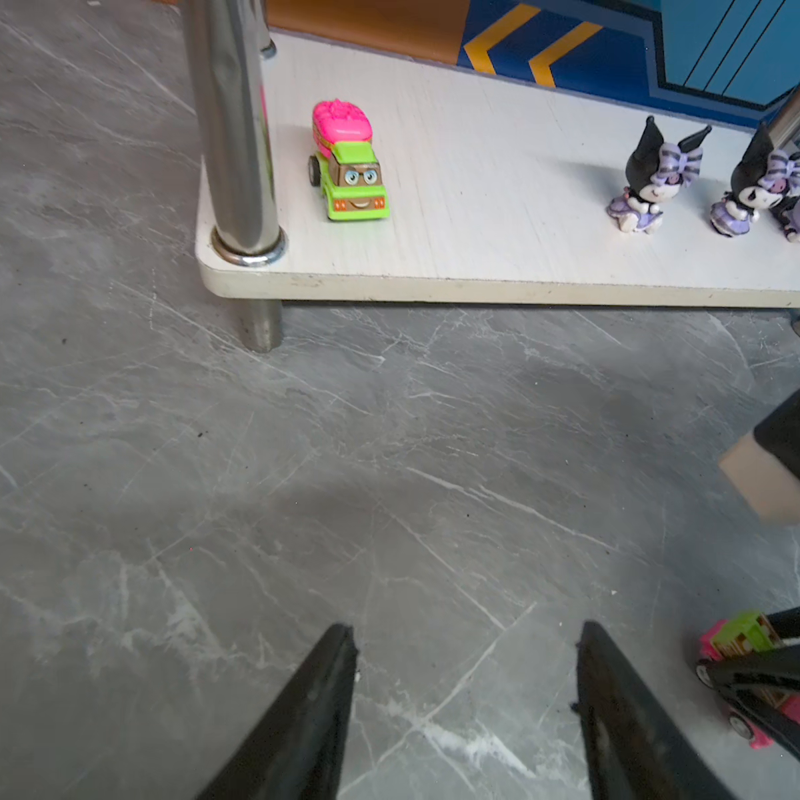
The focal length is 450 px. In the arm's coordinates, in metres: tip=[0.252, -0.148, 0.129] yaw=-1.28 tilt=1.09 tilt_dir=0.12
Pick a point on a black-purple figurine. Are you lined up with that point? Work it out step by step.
Black-purple figurine: at (662, 168)
Where the gripper would land, going straight down: (383, 682)
Error right in the image ≈ 0.117 m
Error up in the image ≈ 0.229 m
Image right, in the arm's axes = (cos(yaw), sin(yaw)) = (cos(-1.28), sin(-1.28)) = (0.287, -0.958)
Image up, in the arm's axes = (-sin(yaw), cos(yaw)) = (0.958, 0.287)
Move = error right × image right + error up × image up = 0.117 × (0.287, -0.958) + 0.229 × (0.958, 0.287) = (0.253, -0.046) m
New position = tip + move = (0.252, -0.148) + (0.253, -0.046) = (0.505, -0.194) m
Distance to move = √(0.253² + (-0.046)²) = 0.257 m
Lined up (within 0.02 m)? 0.257 ≥ 0.02, so no
